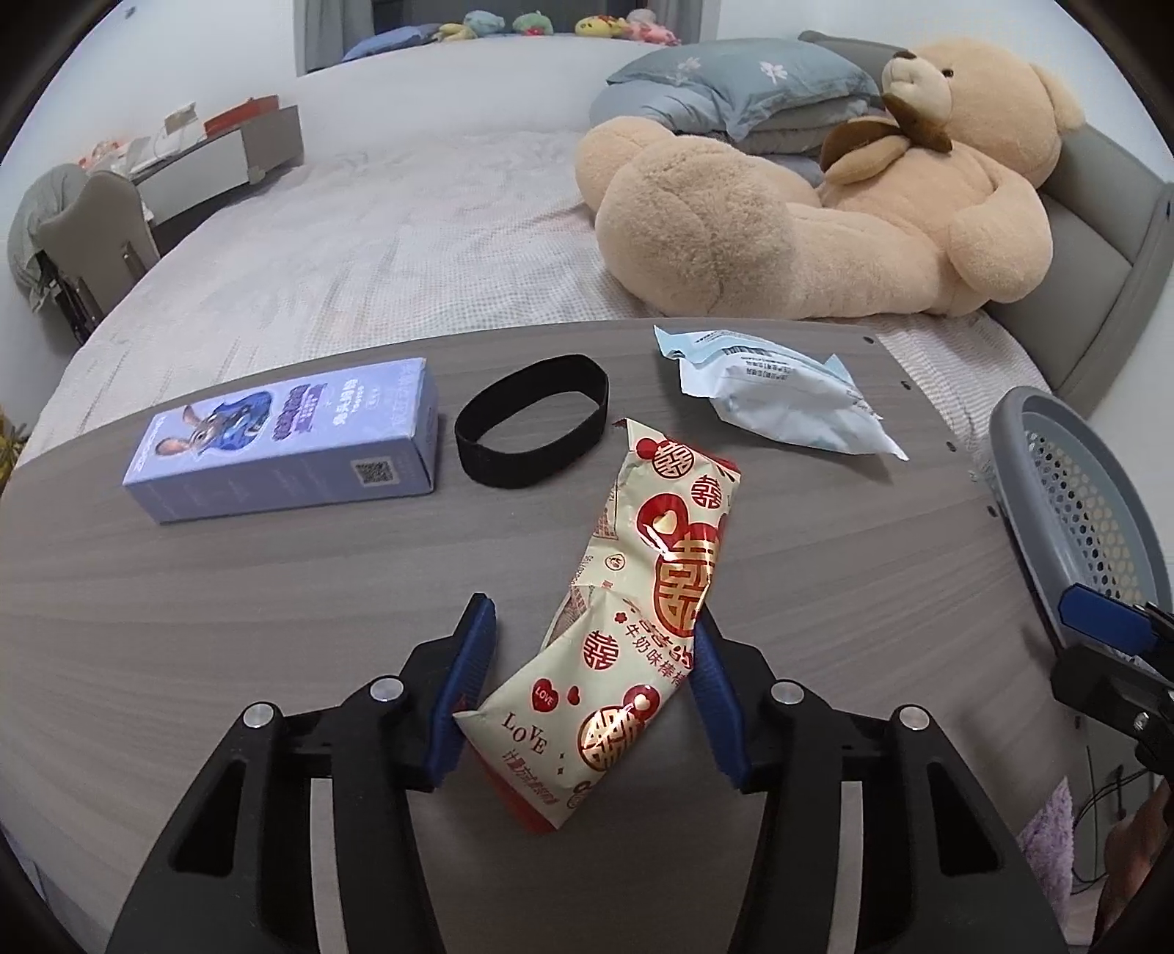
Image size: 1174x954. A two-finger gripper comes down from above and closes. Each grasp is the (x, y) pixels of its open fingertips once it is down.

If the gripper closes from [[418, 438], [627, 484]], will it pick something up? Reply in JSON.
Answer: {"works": false, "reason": "blocked"}

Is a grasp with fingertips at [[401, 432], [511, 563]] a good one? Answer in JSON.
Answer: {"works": false, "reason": "slips"}

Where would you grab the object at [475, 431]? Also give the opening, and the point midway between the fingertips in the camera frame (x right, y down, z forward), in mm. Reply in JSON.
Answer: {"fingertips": [[489, 379], [602, 495]], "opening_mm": 79, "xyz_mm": [-19, -24, 176]}

